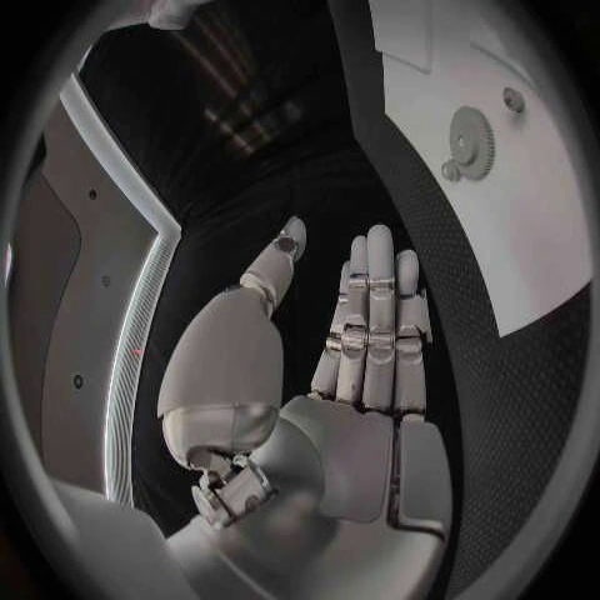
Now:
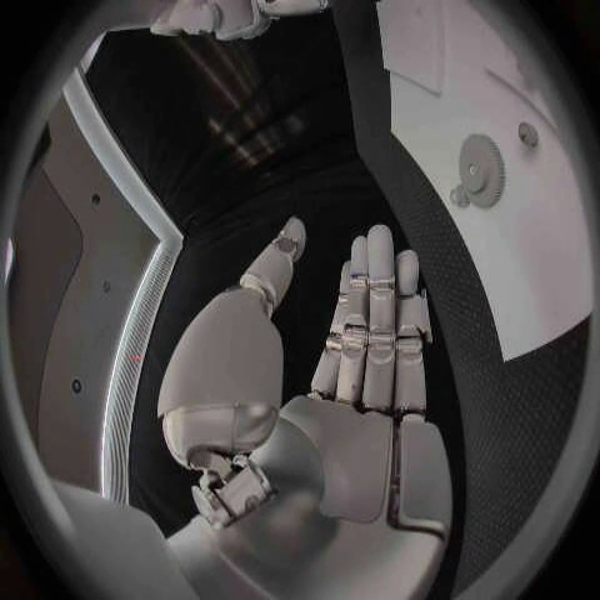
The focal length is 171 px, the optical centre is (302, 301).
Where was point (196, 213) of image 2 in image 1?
[194, 203]
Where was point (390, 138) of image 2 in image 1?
[384, 119]
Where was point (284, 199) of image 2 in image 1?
[281, 186]
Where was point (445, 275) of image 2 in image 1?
[440, 253]
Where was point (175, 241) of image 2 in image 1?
[173, 232]
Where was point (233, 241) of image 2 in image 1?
[230, 230]
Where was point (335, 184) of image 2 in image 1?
[332, 170]
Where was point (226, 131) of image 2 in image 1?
[223, 120]
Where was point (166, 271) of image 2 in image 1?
[165, 263]
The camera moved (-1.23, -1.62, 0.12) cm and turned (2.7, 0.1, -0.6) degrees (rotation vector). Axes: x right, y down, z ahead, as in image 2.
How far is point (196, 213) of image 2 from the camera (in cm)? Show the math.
Match in image 1: (194, 203)
Lens distortion: too large to triangulate
Depth by eye ~ 143.1 cm
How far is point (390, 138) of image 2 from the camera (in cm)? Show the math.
Match in image 1: (384, 119)
Lens distortion: too large to triangulate
Depth by eye ~ 29.5 cm
